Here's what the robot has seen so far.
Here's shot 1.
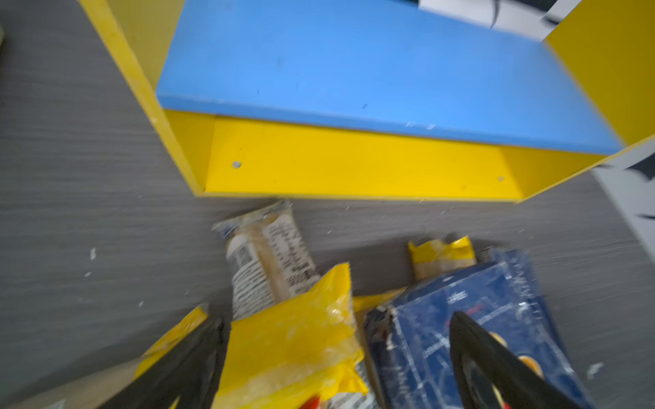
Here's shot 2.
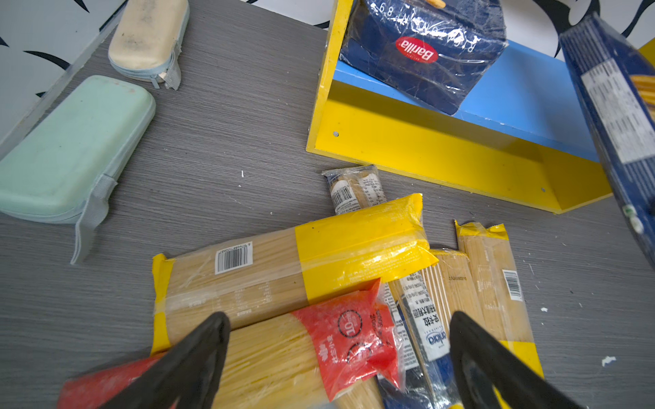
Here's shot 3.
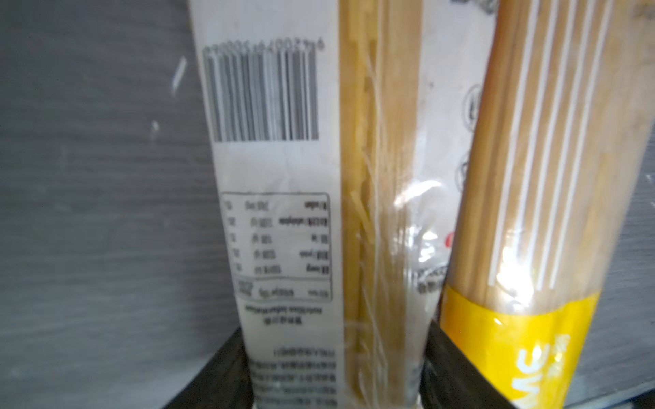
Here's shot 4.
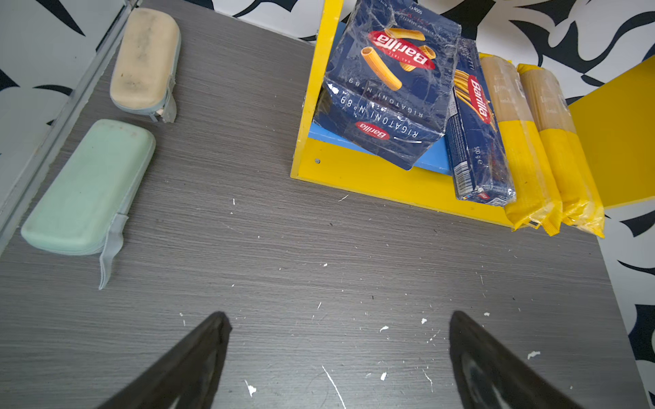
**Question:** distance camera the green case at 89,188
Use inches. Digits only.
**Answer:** 11.3

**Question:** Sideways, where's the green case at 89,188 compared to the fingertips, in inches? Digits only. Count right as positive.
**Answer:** -12.0

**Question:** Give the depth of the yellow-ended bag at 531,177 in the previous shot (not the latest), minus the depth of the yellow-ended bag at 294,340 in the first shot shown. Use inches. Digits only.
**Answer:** -3.0

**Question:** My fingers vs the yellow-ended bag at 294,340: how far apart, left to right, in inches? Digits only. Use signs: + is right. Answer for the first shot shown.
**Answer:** -1.1

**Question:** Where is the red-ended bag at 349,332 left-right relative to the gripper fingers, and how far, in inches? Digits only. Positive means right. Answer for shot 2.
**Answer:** 0.5

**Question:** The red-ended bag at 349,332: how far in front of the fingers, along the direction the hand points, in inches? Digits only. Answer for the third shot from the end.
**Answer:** 2.4

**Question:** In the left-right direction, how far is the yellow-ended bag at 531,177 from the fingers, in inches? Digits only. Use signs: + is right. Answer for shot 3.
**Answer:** 2.7

